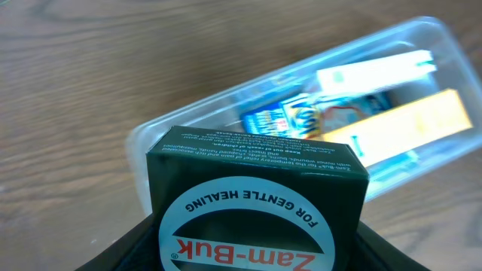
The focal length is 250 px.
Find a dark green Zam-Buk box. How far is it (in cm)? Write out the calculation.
Location: (258, 195)
Edge pixels: (151, 198), (363, 198)
Size in pixels = 363 - 151 = 212 px
Real size ≈ 6.1 cm
Distance from the camera = focal length · real size / size in pixels = 250 · 6.1 / 212 = 7.2 cm
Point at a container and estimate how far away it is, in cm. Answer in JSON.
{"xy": [422, 34], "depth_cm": 24.5}
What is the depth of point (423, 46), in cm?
25.1
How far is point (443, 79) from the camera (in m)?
0.247
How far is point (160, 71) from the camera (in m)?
0.316
